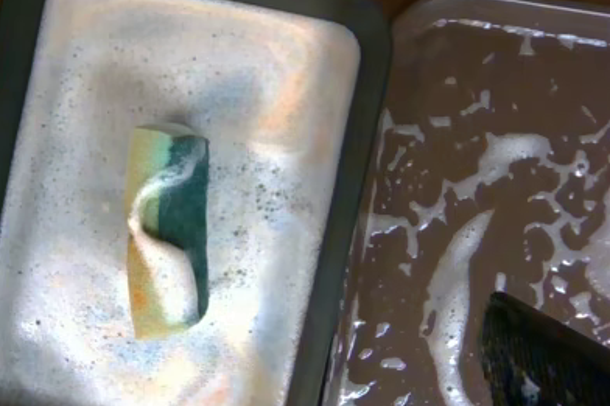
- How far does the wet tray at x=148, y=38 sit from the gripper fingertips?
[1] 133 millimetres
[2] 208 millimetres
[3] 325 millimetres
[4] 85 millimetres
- [2]
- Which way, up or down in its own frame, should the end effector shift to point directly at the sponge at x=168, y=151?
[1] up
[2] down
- [2]
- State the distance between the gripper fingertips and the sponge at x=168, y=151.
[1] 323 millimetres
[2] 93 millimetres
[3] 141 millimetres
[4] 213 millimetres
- [3]
